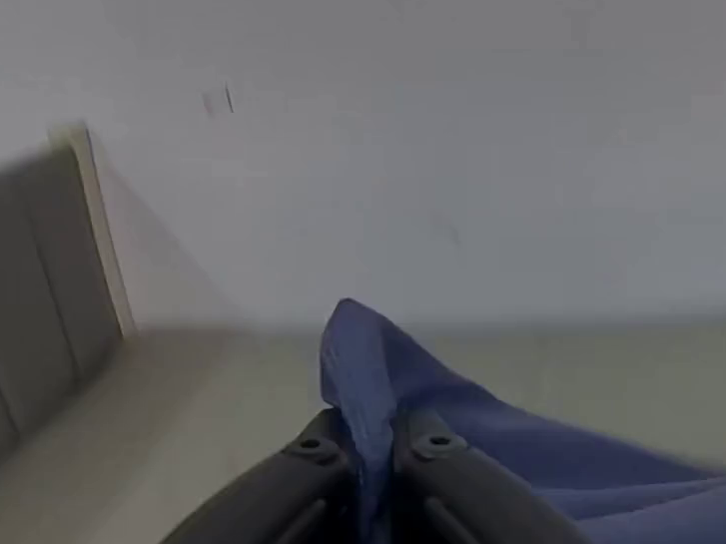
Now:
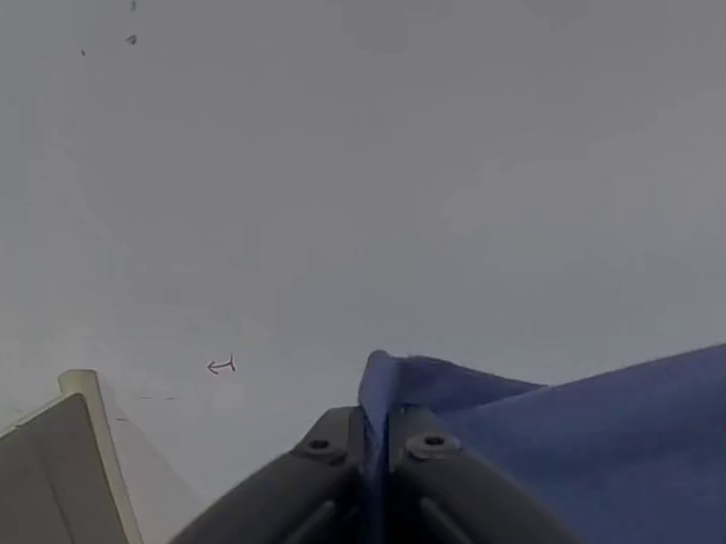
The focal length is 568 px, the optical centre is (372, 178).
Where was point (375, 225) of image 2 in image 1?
out of view
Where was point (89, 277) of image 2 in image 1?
[85, 30]
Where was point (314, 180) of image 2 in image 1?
out of view
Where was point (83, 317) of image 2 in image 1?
[78, 74]
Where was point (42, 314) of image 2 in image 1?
[36, 78]
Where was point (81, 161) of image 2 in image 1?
out of view
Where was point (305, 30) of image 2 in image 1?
out of view
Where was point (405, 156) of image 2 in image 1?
out of view
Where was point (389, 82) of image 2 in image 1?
out of view
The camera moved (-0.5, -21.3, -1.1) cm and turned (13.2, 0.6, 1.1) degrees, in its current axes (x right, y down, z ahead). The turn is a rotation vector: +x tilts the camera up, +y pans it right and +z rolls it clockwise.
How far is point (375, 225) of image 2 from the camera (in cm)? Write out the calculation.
Match in image 1: out of view, so can't triangulate
Estimated depth ≈ 83.2 cm
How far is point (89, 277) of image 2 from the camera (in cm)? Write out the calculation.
Match in image 1: (85, 30)
Lens distortion: too large to triangulate
Estimated depth ≈ 90.8 cm
